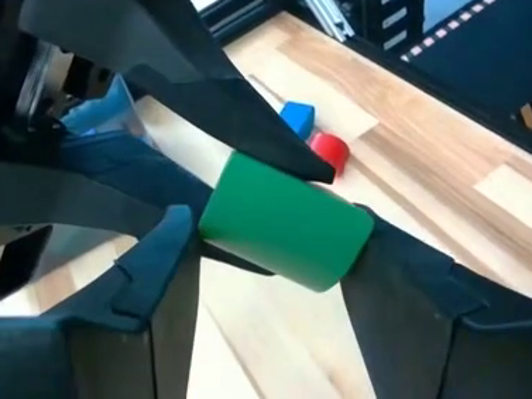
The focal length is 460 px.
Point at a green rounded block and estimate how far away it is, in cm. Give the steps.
Pixel: (274, 220)
Opposite edges: (266, 269), (305, 182)
Size in the image = √((305 − 266)² + (269 − 182)²) = 95 px
True size ≈ 2.1 cm
Distance = focal length × true size / size in the image = 460 × 2.1 / 95 = 10.2 cm
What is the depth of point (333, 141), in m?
0.396
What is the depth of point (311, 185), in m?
0.097
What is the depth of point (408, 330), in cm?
7.0
